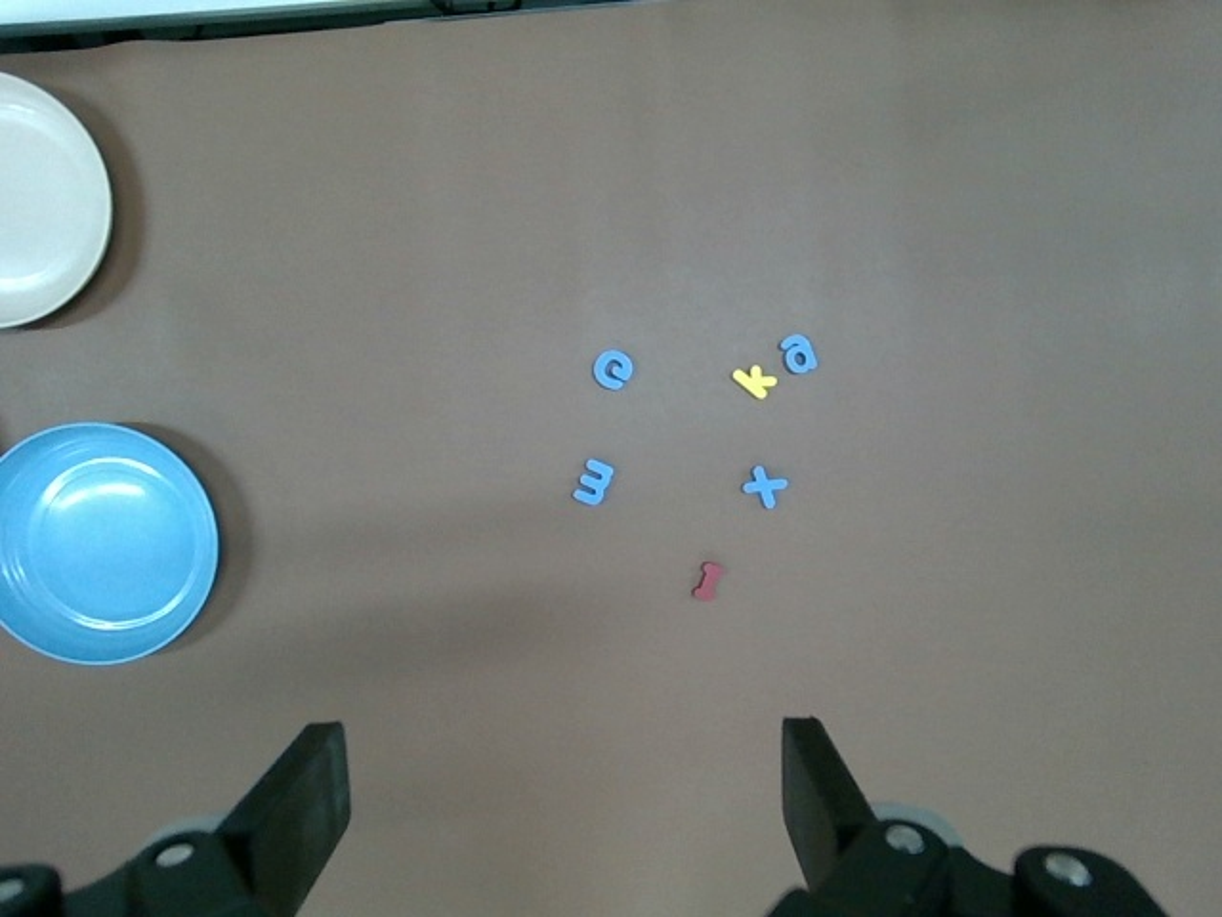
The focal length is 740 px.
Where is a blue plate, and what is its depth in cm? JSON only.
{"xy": [107, 524], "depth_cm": 61.2}
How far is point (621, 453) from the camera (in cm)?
63.0
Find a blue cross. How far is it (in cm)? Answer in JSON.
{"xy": [760, 486], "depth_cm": 63.2}
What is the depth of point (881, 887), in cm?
9.3
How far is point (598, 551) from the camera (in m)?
0.634
